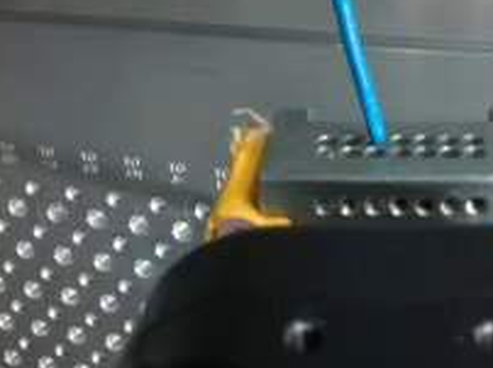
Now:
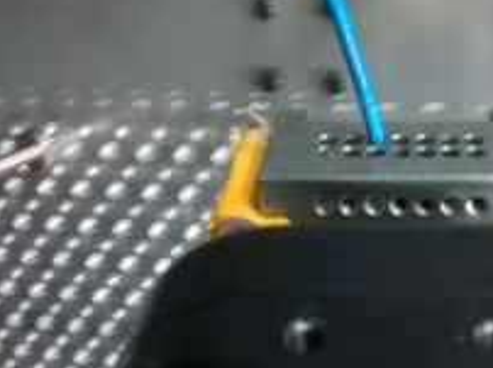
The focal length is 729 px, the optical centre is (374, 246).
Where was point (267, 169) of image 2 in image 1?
moved
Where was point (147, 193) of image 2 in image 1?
out of view
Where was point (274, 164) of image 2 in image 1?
moved
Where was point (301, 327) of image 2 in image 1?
moved
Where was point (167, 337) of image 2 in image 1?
on the gripper
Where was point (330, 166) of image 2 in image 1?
moved
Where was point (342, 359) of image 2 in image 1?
on the gripper
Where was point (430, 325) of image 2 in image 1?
on the gripper
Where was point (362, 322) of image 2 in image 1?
on the gripper
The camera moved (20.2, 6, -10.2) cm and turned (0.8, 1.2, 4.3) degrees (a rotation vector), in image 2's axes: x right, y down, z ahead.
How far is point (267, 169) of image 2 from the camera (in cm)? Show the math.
Same point in image 1: it moved, so can't triangulate
Depth by eye ≈ 14.3 cm
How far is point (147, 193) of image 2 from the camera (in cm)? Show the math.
Same point in image 1: out of view, so can't triangulate
Depth by eye ≈ 36.8 cm
